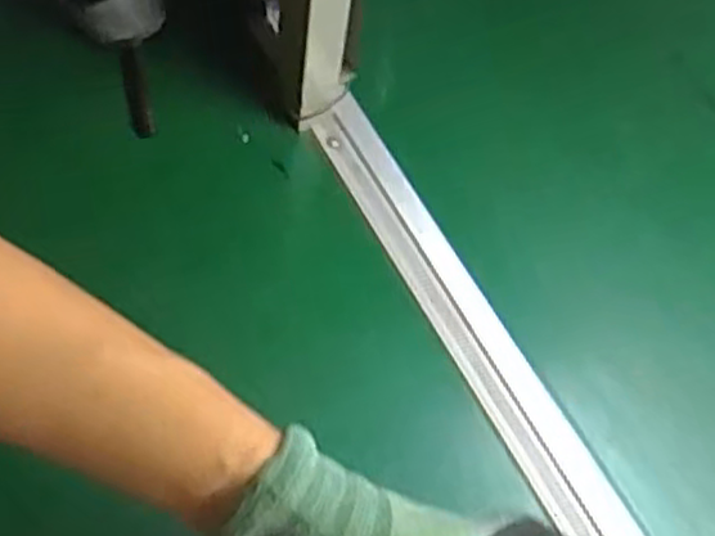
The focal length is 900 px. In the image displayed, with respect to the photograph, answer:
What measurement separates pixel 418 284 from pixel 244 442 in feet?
0.989

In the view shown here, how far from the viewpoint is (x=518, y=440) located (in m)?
0.590

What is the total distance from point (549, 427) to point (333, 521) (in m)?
0.286

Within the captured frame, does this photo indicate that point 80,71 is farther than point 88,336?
Yes

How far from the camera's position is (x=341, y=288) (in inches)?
24.95

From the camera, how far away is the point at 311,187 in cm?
65.9

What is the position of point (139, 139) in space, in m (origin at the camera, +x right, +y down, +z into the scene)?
(-0.163, -0.096, 0.655)

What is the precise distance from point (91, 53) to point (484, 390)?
14.60 inches

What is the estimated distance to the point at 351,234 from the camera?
0.641 metres

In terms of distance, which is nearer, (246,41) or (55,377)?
(55,377)

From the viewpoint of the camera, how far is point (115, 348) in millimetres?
341

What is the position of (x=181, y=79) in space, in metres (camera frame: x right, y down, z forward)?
(-0.134, -0.144, 0.667)

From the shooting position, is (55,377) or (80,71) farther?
(80,71)

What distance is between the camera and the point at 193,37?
67.7 cm

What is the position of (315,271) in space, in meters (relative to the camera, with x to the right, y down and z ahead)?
(-0.031, 0.002, 0.638)

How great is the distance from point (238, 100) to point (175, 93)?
0.158 ft

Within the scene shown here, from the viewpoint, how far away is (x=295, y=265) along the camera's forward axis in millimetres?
640

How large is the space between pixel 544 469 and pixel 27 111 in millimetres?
436

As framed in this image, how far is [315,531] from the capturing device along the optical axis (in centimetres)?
33.2

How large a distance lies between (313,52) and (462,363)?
0.763ft

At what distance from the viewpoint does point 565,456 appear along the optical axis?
0.581 m
